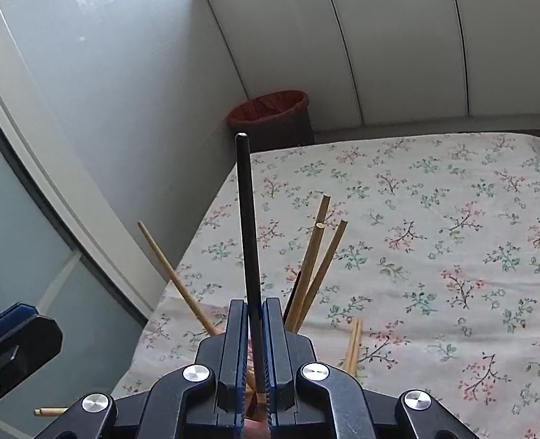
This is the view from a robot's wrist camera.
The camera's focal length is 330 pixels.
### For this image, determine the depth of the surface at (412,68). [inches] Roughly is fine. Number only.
36

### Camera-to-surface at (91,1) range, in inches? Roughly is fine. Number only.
20

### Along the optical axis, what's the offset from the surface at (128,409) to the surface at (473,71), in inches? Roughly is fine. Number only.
31

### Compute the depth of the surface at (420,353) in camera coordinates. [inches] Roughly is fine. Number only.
11

